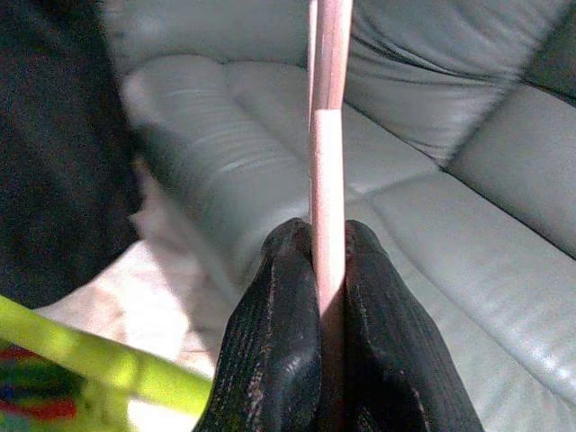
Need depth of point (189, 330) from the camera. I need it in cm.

79.5cm

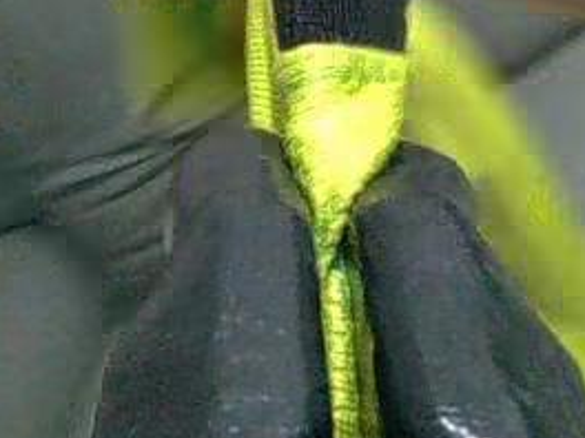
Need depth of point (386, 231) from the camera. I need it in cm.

7.4cm

